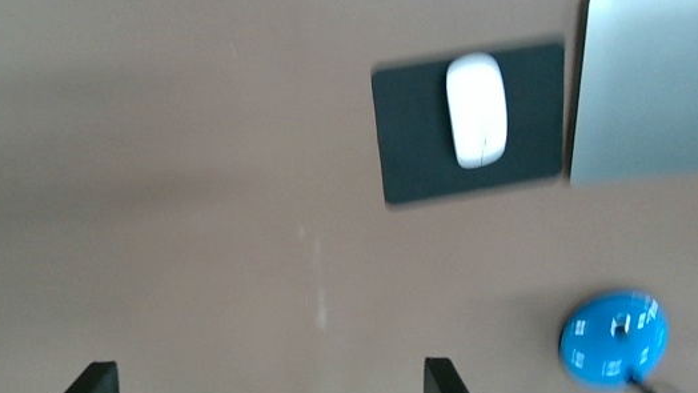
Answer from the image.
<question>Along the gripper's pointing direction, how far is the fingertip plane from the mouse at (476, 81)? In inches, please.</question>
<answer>Roughly 14.9 in.</answer>
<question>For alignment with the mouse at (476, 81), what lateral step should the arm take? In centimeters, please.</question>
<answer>About 18.4 cm to the right, I think.</answer>
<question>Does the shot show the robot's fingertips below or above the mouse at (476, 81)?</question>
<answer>The robot's fingertips appear below the mouse at (476, 81) in the shot.</answer>
